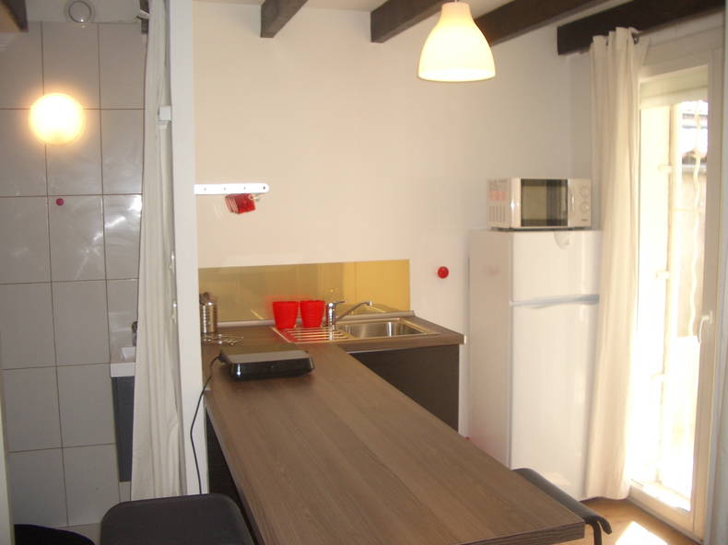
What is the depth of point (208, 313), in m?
3.398
